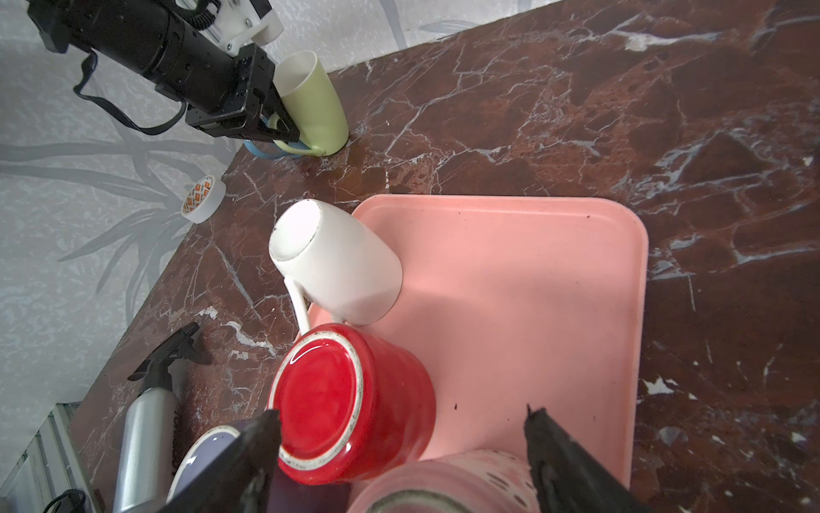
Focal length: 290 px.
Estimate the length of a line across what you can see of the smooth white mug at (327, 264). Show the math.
Physical size: about 8.8 cm
Edges: (285, 281), (384, 242)
Size in pixels = sqrt((384 - 285)^2 + (281 - 242)^2) = 106 px
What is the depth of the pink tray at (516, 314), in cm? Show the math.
Physical size: about 19.5 cm
Edges: (374, 323), (640, 344)
Size in pixels = sqrt((640 - 374)^2 + (344 - 323)^2) = 267 px
Distance = focal length * physical size / size in pixels = 290 * 19.5 / 267 = 21.2 cm
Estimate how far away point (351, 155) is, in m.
0.418
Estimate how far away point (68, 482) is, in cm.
39.4
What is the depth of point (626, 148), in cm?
23.7
